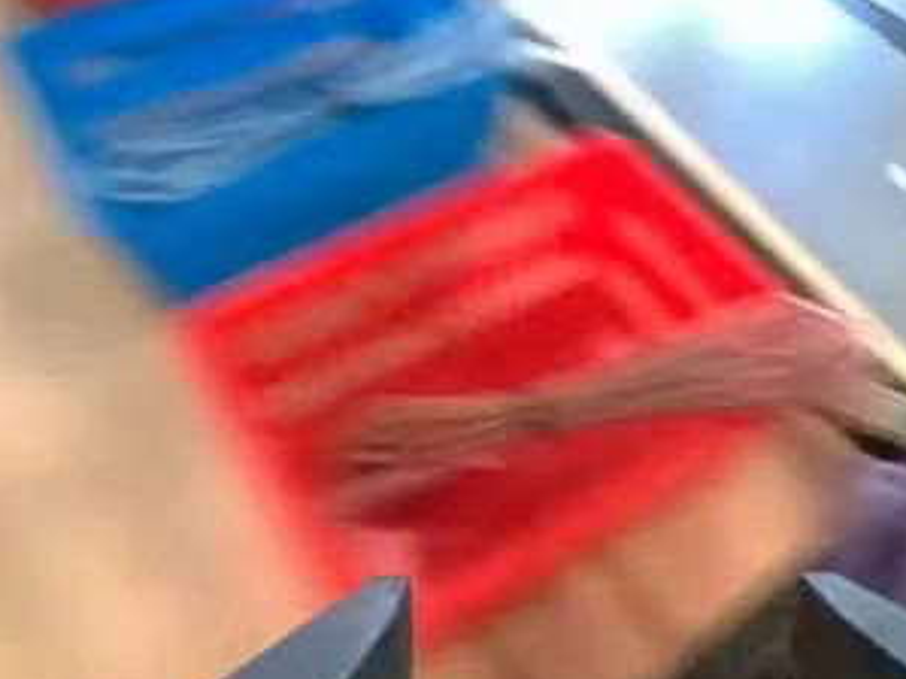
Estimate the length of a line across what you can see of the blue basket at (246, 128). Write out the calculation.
True size ≈ 14.6 cm
Opposite edges: (64, 182), (484, 7)
Size in pixels = √((484 − 64)² + (182 − 7)²) = 455 px
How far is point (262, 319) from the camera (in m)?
0.277
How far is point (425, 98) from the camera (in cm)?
31.4
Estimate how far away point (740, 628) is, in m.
0.233
